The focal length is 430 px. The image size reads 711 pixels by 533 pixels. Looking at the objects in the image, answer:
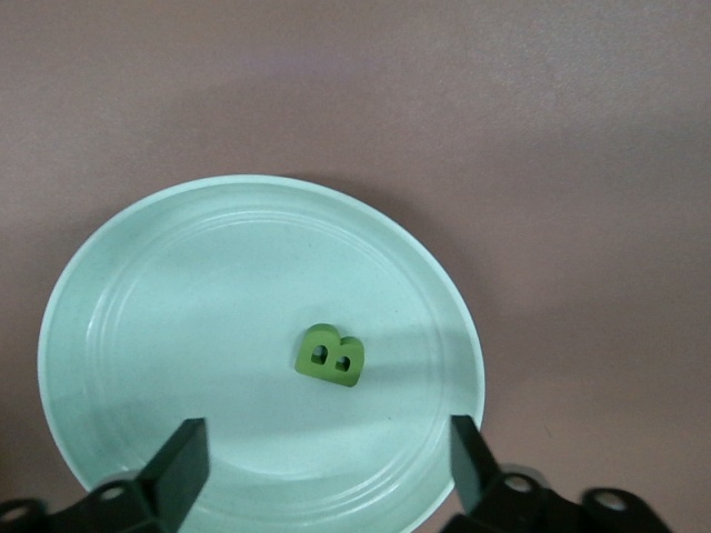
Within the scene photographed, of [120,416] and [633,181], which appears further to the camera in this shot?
[120,416]

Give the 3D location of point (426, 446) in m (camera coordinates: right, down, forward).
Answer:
(0.034, 0.089, 0.214)

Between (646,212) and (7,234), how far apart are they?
0.981 feet

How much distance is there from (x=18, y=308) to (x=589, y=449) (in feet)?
0.993

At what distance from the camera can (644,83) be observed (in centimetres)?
18.2

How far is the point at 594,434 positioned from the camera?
0.226 metres

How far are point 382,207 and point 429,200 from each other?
2.1 cm

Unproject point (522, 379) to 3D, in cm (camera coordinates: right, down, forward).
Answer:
(8.4, 5.6, 21.8)

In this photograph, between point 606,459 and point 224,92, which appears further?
point 606,459

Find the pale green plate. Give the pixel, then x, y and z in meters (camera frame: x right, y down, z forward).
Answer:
(133, 301), at (-0.105, 0.016, 0.200)

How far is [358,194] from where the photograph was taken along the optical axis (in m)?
0.196

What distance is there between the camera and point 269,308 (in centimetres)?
20.5

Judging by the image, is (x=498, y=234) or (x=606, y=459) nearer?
(x=498, y=234)

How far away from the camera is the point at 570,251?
201 mm

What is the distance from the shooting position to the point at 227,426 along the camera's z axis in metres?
0.222

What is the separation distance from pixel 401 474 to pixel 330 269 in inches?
4.43

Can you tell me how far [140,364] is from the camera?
21.1cm

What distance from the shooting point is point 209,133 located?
189 millimetres
